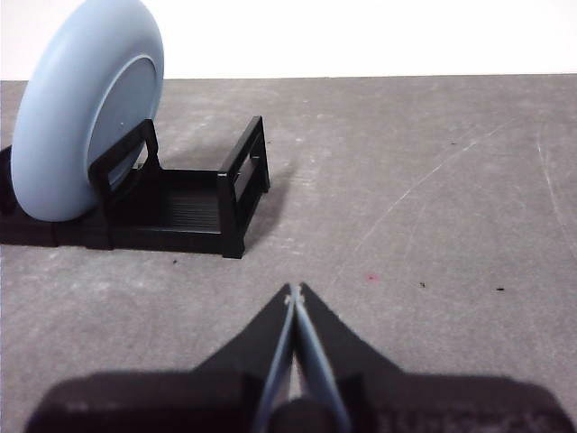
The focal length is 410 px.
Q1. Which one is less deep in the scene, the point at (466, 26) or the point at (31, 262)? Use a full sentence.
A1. Checking the point at (466, 26) against the point at (31, 262), the one with less depth is the point at (31, 262).

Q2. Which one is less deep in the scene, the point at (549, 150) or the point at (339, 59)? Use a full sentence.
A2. Checking the point at (549, 150) against the point at (339, 59), the one with less depth is the point at (549, 150).

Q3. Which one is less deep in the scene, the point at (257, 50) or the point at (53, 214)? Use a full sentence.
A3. Checking the point at (257, 50) against the point at (53, 214), the one with less depth is the point at (53, 214).

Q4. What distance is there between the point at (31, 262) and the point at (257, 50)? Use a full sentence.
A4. The actual distance between the point at (31, 262) and the point at (257, 50) is close to 55.1 centimetres.

